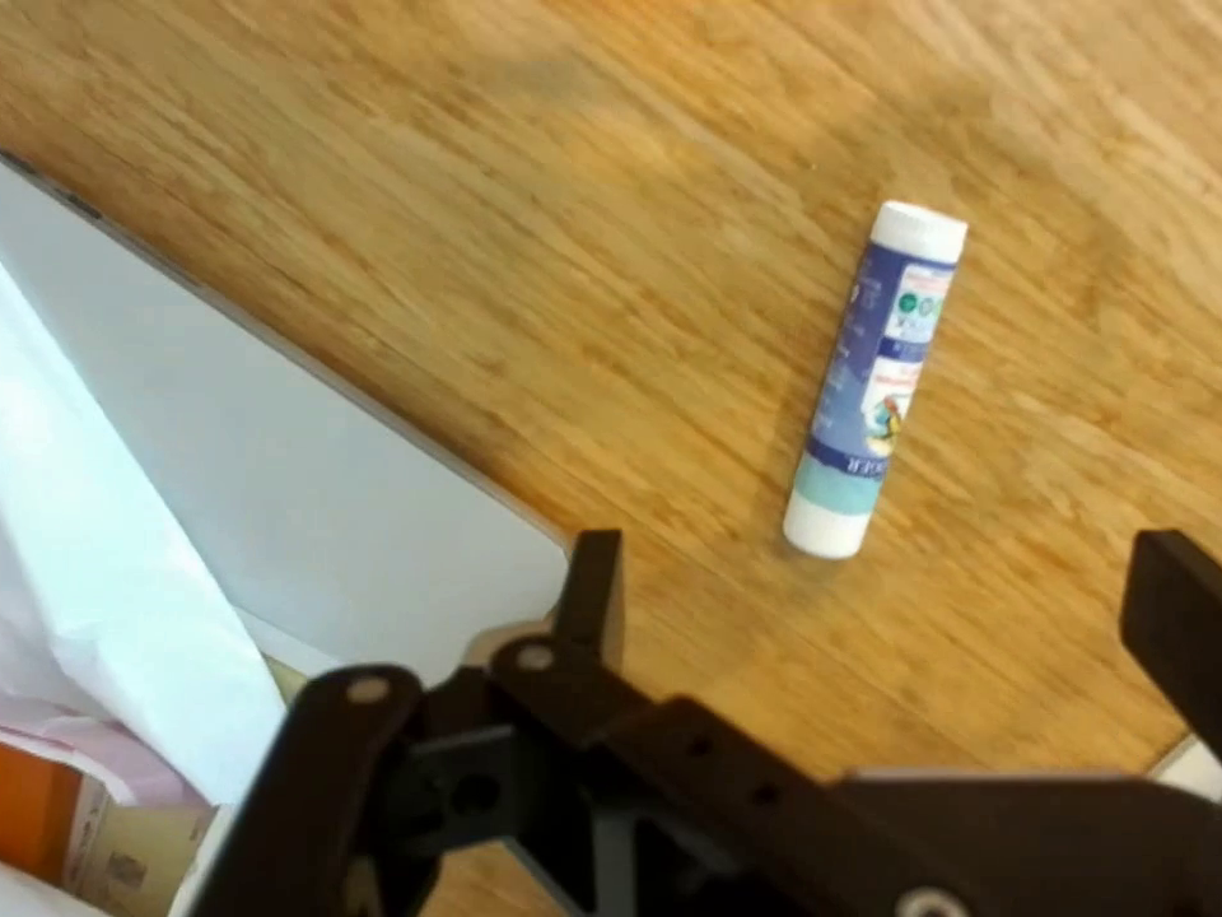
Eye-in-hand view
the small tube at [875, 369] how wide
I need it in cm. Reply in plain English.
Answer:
Edge to edge, the small tube at [875, 369] spans 2.4 cm.
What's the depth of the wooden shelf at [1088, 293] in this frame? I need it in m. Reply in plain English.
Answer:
From the lens, the wooden shelf at [1088, 293] is about 0.247 m away.
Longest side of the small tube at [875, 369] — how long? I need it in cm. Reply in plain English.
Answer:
In the real world, the longest dimension of the small tube at [875, 369] is about 10.2 cm.
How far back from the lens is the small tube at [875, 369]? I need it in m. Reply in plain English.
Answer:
The small tube at [875, 369] lies at roughly 0.250 m from the camera.
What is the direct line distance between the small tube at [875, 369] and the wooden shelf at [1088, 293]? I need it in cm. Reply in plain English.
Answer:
The direct distance between the small tube at [875, 369] and the wooden shelf at [1088, 293] works out to 6.0 cm.
